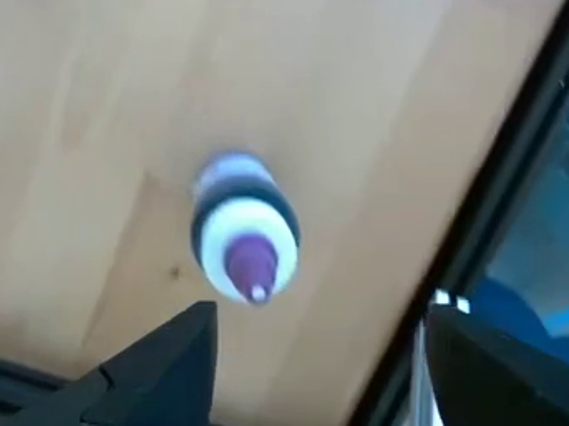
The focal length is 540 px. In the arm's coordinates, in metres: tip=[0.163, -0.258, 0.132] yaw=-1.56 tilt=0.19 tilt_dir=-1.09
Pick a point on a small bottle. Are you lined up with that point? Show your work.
Small bottle: pixel (244, 239)
Going straight down, the gripper lands at: (283, 263)
Offset right in the image ≈ -0.010 m
Offset up in the image ≈ 0.007 m
Image right, in the arm's axes = (cos(yaw), sin(yaw)) = (cos(-1.56), sin(-1.56)) = (0.011, -1.000)
Image up, in the arm's axes = (-sin(yaw), cos(yaw)) = (1.000, 0.011)
Move = offset right * image right + offset up * image up = -0.010 * (0.011, -1.000) + 0.007 * (1.000, 0.011) = (0.007, 0.010) m
Goal = tip + move = (0.163, -0.258) + (0.007, 0.010) = (0.170, -0.248) m
Distance to move = sqrt(0.007^2 + 0.010^2) = 0.012 m
Lined up (within 0.02 m)? 0.012 < 0.02, so yes
